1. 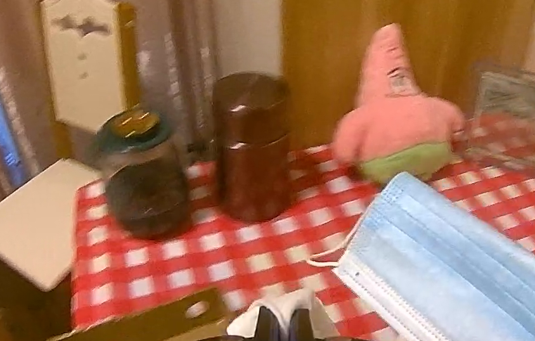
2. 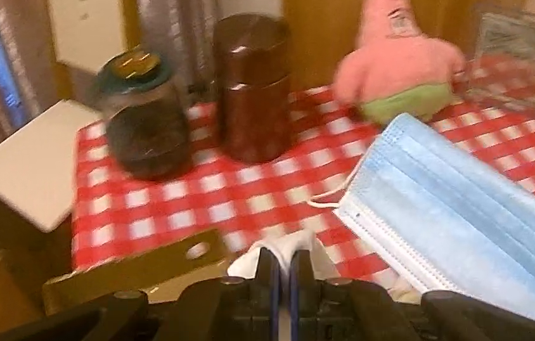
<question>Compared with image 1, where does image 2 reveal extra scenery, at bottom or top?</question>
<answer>bottom</answer>
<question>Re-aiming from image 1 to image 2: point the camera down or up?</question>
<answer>down</answer>
